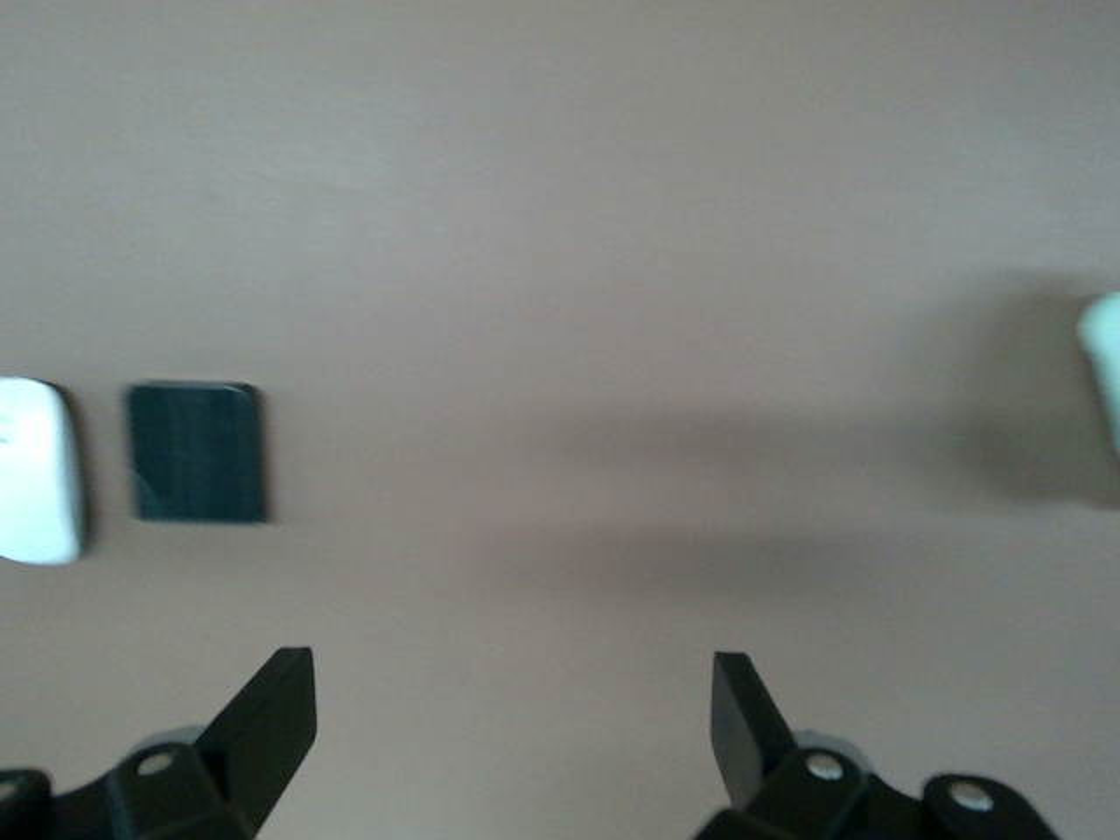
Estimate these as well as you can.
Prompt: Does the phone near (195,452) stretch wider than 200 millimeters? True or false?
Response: false

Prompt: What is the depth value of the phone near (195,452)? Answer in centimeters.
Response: 39.1 centimeters

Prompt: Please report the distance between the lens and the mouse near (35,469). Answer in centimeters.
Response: 38.8 centimeters

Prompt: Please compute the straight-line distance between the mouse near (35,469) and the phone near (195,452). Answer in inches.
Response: 3.6 inches

